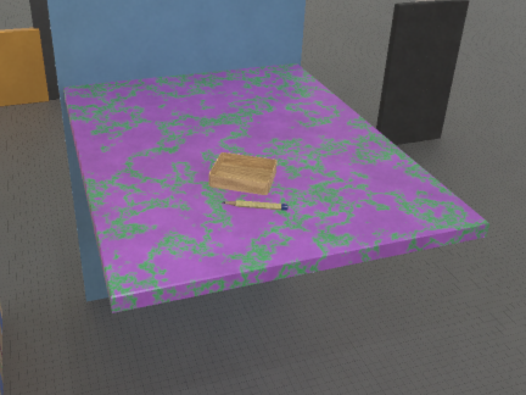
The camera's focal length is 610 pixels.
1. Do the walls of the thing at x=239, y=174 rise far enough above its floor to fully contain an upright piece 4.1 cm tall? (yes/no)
No.
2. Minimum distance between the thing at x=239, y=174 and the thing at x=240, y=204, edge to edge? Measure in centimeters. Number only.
3.5
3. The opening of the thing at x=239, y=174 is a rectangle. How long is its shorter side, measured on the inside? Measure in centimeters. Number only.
8.3
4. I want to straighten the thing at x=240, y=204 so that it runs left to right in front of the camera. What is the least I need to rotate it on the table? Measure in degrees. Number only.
4
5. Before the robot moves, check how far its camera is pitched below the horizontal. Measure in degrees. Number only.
32
